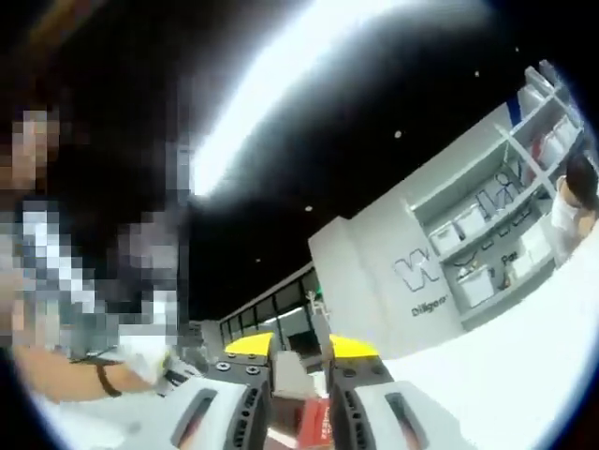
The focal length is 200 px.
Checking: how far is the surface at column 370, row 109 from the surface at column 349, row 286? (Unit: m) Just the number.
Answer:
2.15
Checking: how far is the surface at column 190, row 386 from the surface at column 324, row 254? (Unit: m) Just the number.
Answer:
2.96
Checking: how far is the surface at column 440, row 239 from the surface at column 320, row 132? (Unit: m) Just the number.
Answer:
1.54
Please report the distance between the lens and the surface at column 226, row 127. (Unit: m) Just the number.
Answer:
1.38
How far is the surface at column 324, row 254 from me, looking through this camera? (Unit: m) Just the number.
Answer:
2.98
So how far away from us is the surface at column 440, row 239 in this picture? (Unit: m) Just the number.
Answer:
1.48
